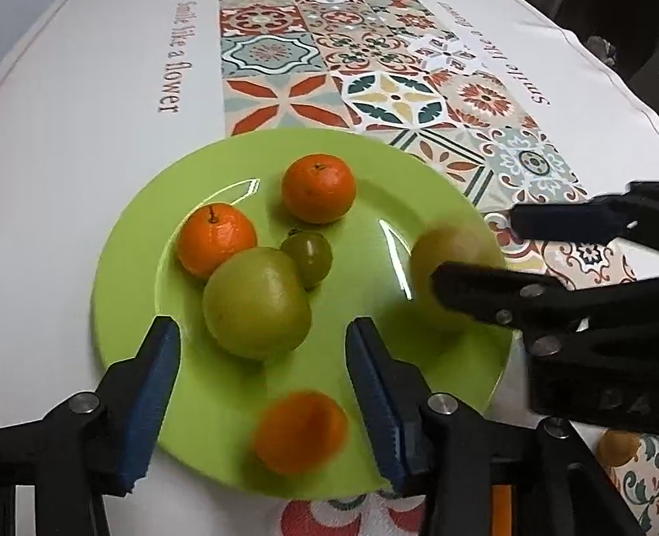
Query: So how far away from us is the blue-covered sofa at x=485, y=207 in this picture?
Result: I can't see the blue-covered sofa here.
Query: What depth would a depth sensor at the camera report for the green plate at x=135, y=303?
Result: The range from the camera to the green plate at x=135, y=303 is 0.184 metres.
